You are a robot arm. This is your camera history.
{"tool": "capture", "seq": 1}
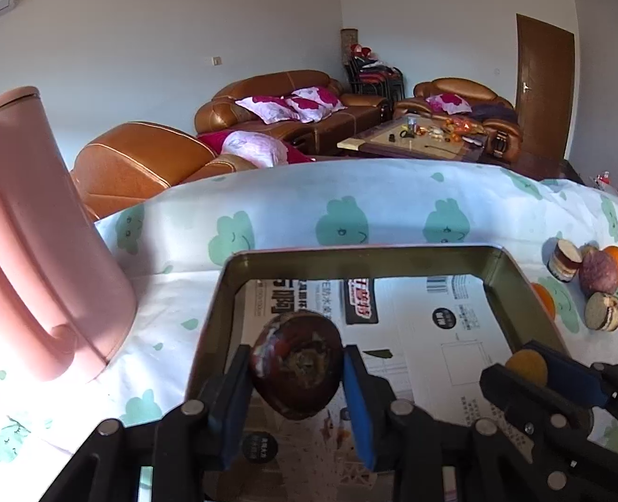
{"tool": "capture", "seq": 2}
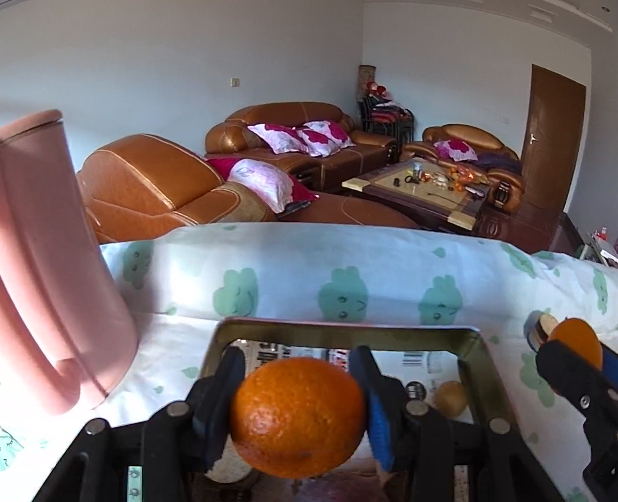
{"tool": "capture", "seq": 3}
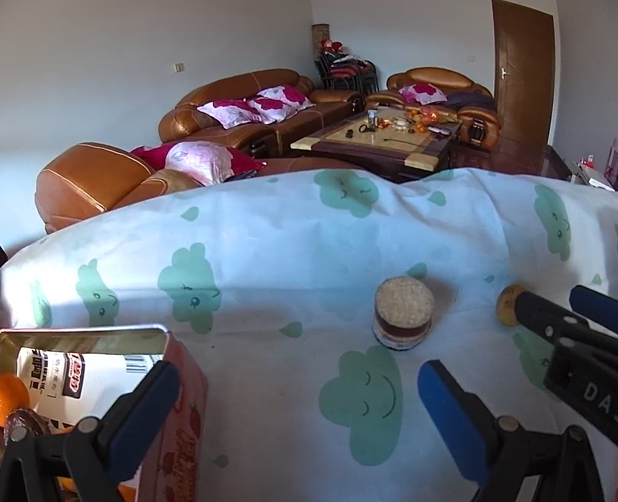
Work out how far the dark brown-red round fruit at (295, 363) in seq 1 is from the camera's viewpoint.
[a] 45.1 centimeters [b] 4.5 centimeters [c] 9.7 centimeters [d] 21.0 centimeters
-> [c] 9.7 centimeters
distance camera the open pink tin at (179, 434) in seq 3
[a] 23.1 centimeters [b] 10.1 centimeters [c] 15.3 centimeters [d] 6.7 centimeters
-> [b] 10.1 centimeters
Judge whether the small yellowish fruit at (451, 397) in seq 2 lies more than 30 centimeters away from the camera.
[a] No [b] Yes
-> [a] No
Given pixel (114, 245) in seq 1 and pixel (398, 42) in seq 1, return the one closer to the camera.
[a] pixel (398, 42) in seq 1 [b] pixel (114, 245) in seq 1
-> [b] pixel (114, 245) in seq 1
